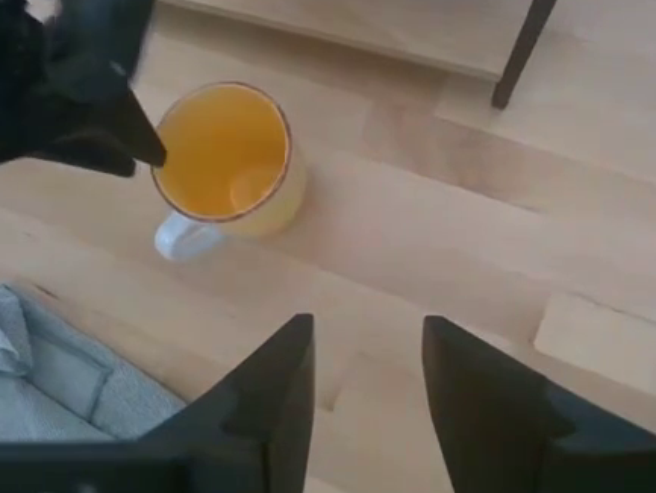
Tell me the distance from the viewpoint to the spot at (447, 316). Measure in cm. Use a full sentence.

The distance between the lens and the spot at (447, 316) is 35 cm.

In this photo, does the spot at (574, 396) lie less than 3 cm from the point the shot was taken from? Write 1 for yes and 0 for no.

0

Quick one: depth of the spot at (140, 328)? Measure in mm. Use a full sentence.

From the lens, the spot at (140, 328) is about 386 mm away.

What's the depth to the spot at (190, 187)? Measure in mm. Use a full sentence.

The camera sees the spot at (190, 187) at a depth of 325 mm.

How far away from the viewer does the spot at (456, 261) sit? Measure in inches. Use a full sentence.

The distance from the camera to the spot at (456, 261) is 14 in.

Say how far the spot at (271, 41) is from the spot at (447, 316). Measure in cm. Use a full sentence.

From the spot at (271, 41) to the spot at (447, 316) it is 27 cm.

